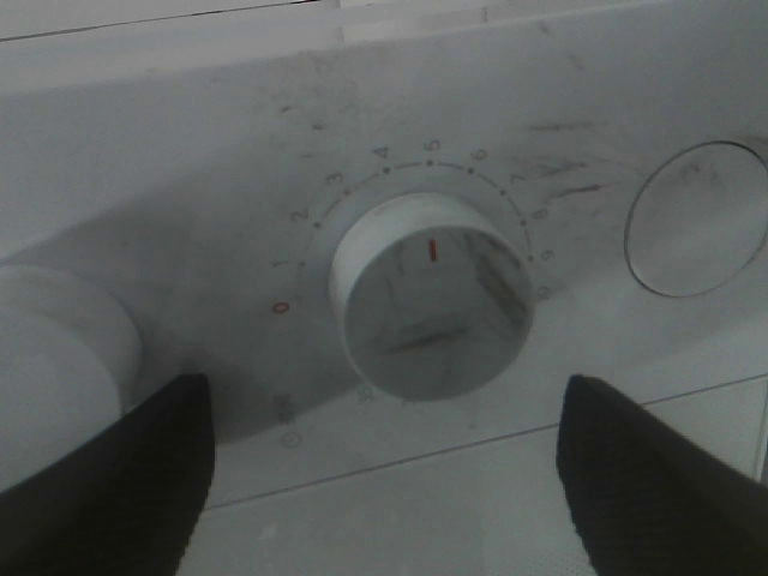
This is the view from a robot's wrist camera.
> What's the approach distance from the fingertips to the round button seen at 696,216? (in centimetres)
2.3 centimetres.
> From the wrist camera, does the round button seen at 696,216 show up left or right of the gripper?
Right.
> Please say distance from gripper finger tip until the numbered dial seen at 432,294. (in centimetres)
3.1 centimetres.
